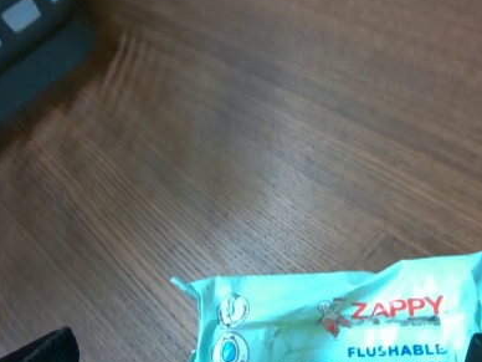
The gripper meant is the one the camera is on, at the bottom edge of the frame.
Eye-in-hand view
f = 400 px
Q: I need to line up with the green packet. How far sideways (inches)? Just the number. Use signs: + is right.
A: +0.9
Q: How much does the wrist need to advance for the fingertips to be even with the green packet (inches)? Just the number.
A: 1.5
